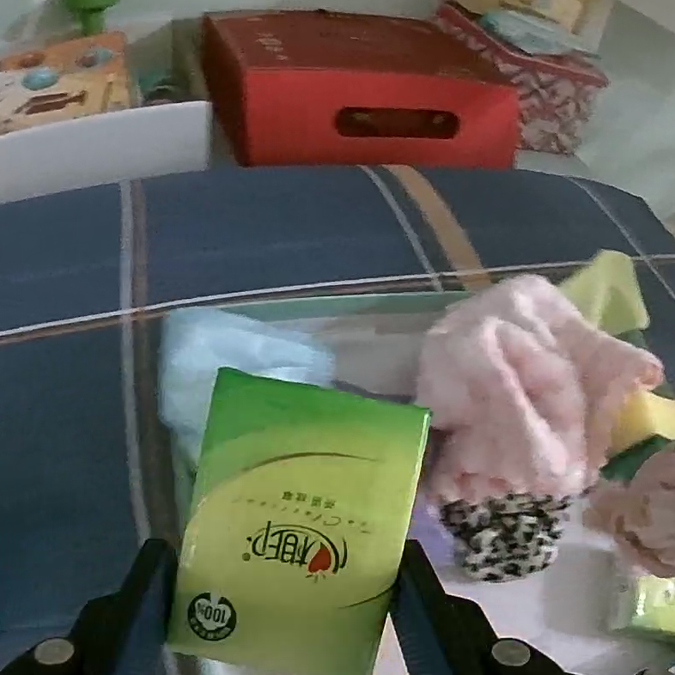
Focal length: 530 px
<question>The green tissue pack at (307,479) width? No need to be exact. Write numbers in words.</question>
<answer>four centimetres</answer>
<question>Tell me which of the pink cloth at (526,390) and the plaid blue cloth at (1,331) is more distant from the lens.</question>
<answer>the plaid blue cloth</answer>
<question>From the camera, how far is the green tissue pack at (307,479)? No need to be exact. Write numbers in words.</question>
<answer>eleven centimetres</answer>
